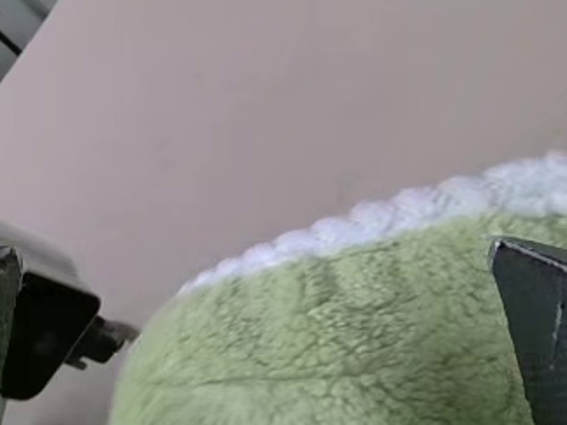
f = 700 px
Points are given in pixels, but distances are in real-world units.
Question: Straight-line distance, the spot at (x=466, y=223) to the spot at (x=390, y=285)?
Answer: 0.6 inches

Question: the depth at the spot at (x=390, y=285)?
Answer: 4.9 inches

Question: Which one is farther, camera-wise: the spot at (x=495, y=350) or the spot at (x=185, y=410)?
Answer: the spot at (x=185, y=410)

